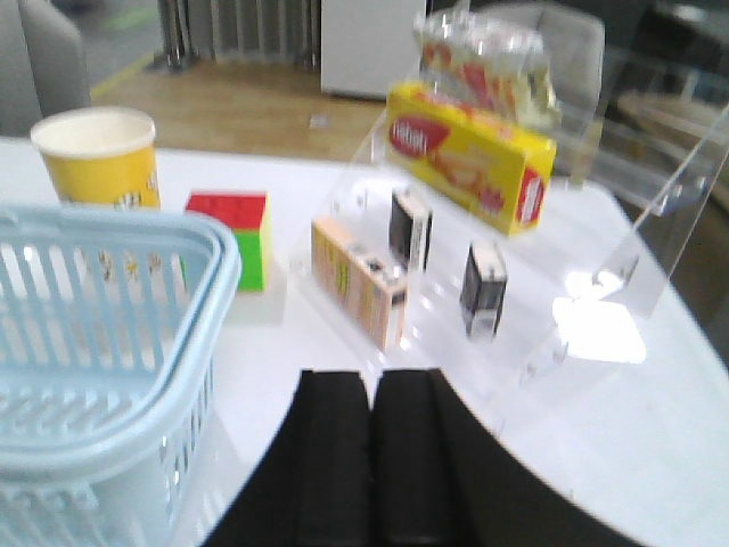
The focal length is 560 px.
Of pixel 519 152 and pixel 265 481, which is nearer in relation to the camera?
pixel 265 481

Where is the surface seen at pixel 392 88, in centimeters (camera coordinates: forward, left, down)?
(57.2, -3.2, -17.5)

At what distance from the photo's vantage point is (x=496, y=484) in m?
0.078

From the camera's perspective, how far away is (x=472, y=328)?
0.488m

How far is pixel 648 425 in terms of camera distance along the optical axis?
52.9 centimetres

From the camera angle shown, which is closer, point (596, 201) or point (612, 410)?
point (612, 410)

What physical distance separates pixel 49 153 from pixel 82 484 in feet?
1.248

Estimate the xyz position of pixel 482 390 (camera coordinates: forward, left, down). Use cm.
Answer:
(55.1, -11.9, 12.7)

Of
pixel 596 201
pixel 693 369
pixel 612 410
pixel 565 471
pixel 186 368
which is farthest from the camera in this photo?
pixel 596 201

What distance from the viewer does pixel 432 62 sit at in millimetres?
564

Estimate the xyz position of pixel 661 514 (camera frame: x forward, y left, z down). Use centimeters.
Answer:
(45.4, -24.1, 20.4)

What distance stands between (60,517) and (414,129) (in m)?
0.430

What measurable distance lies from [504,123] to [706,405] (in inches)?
13.41

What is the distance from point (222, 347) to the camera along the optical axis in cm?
57.6

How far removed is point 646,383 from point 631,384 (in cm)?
1.6

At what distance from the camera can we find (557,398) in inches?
21.65

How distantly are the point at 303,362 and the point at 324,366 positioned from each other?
2.1 centimetres

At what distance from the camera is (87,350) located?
496 millimetres

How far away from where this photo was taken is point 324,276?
0.644 metres

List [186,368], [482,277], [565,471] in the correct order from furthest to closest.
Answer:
[565,471], [482,277], [186,368]

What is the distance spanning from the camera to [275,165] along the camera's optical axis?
0.920m

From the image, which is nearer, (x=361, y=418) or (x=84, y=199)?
(x=361, y=418)

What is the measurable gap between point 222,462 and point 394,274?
8.98 inches
